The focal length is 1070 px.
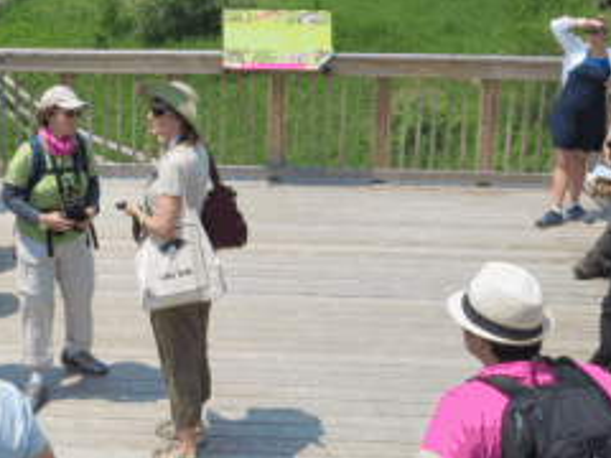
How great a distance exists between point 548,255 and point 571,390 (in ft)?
17.8

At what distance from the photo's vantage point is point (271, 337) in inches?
240

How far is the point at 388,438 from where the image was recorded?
203 inches

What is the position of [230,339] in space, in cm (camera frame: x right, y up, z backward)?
(-42, -61, -604)

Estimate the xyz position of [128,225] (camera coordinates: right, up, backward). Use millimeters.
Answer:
(-1302, 19, -7852)

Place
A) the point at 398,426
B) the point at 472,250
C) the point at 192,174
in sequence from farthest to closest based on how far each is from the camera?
the point at 472,250 → the point at 398,426 → the point at 192,174

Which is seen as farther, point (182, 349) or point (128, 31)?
point (128, 31)

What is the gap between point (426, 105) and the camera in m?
17.5

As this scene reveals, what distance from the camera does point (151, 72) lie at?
28.2 ft

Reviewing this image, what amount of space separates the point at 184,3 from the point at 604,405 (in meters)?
22.6

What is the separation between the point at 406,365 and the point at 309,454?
44.1 inches

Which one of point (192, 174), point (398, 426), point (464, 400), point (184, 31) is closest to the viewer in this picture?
point (464, 400)

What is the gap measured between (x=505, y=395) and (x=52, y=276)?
3.11 metres

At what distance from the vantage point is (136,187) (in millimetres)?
8497

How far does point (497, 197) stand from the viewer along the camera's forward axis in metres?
8.90

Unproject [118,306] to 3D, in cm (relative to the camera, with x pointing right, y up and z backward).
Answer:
(-111, -47, -637)

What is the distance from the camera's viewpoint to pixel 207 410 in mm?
5229

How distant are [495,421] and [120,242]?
211 inches

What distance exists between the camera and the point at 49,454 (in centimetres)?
267

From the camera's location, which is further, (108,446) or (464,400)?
(108,446)

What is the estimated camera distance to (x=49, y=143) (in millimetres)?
4856

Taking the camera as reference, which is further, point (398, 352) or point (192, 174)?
point (398, 352)

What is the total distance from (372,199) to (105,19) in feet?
58.1
